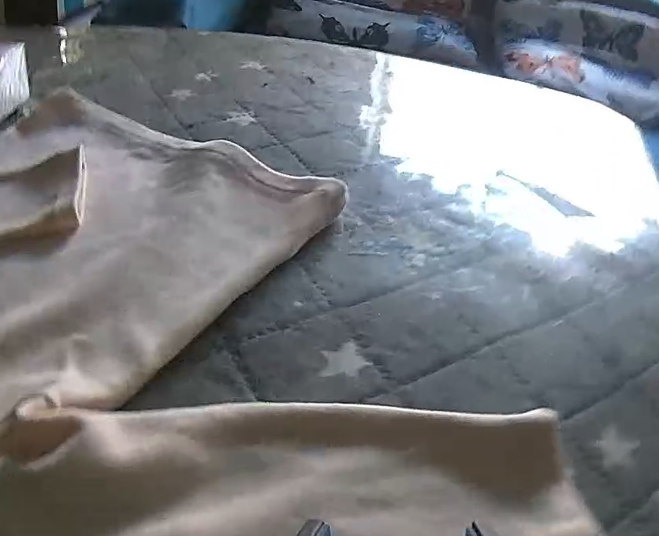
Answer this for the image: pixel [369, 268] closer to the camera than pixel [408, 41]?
Yep.
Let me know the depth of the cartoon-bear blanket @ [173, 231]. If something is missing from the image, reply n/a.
n/a
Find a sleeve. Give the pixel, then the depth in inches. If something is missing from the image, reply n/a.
[318, 470], 8.2 in
